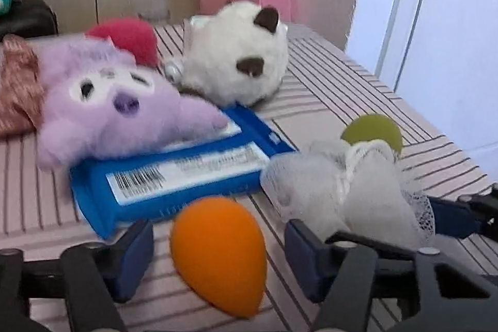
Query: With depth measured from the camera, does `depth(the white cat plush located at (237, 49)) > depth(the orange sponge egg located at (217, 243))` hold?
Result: yes
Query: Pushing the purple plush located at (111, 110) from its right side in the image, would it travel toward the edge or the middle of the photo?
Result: the edge
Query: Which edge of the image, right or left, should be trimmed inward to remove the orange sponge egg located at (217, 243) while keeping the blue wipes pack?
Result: right
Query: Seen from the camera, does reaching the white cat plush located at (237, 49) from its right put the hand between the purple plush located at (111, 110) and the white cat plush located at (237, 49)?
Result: no
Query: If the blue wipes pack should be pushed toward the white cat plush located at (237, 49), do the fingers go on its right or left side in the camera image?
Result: left
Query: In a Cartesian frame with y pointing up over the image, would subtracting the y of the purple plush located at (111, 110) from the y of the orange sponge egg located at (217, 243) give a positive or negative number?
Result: negative
